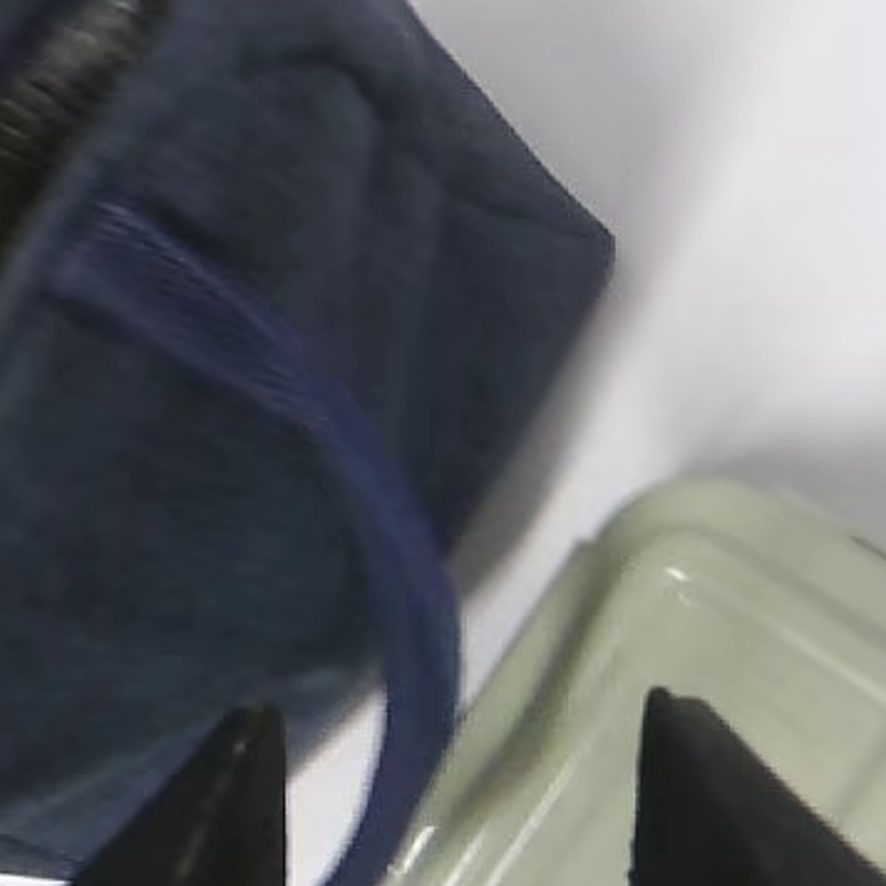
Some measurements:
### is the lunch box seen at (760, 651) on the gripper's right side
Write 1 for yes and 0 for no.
1

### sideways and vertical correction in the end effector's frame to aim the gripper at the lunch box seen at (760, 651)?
2.7 inches to the right, 2.4 inches down

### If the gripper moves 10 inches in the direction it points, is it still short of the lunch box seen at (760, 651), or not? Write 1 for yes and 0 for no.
0

